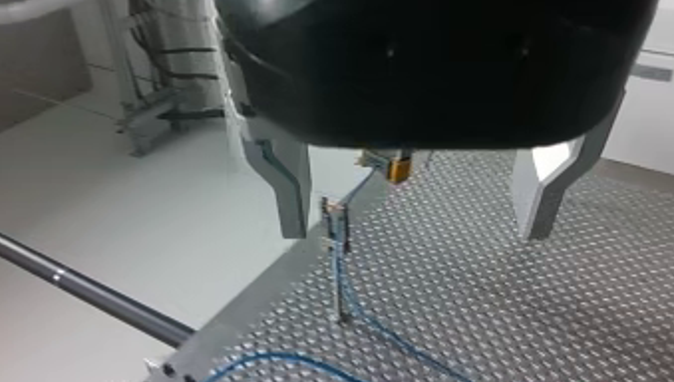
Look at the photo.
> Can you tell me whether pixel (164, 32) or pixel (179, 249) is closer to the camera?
Pretty sure it's pixel (179, 249).
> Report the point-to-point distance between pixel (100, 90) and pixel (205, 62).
The distance is about 0.85 meters.
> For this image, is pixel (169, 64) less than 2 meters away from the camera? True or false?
False
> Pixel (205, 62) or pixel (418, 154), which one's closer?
The closer one is pixel (418, 154).
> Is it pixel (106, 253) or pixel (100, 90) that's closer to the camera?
Pixel (106, 253) is in front.
